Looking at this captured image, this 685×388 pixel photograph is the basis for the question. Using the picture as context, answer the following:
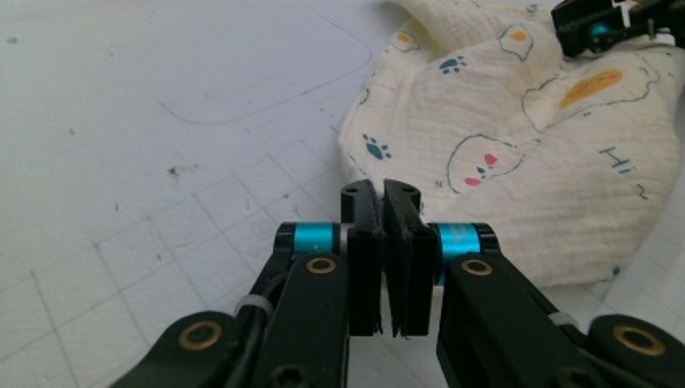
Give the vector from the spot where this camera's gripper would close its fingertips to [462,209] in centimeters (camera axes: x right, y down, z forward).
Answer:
(4.0, -0.1, 3.0)

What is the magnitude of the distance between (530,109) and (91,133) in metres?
0.240

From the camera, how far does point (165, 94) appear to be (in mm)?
194

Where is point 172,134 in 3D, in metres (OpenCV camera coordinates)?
(-0.085, -0.030, 0.174)

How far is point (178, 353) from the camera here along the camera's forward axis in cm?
5.1

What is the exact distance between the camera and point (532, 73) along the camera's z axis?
0.220m

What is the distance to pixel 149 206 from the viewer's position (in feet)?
0.479

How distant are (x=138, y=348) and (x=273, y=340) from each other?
0.085 metres

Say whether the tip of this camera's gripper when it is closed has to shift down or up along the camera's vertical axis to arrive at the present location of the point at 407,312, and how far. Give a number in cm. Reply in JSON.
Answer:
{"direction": "down", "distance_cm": 1.9}

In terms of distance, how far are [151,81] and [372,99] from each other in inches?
5.02

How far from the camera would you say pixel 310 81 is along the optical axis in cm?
21.9

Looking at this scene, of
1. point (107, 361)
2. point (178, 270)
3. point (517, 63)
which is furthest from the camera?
point (517, 63)

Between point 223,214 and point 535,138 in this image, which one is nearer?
point 223,214

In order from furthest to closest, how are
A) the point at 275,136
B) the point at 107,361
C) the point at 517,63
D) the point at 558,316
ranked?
the point at 517,63, the point at 275,136, the point at 107,361, the point at 558,316

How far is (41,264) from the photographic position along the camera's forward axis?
0.409 feet

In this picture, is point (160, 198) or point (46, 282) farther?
point (160, 198)

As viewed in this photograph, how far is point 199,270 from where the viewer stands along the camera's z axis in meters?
0.130

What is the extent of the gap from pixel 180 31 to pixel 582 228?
0.261 m

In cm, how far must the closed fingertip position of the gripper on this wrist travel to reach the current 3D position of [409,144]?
7.9

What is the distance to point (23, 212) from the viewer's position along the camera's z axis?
13.7 cm

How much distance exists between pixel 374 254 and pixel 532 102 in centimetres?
18.6

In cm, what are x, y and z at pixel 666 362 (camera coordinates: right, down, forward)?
(4.6, 2.4, 5.0)

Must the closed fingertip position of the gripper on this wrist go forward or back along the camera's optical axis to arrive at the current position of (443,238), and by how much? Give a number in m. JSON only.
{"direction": "back", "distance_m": 0.033}

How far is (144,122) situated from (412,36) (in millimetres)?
185

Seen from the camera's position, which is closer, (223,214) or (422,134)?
(223,214)

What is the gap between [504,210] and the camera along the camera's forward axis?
13.5 centimetres

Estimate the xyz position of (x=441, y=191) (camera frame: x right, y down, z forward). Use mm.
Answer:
(46, -1, 162)
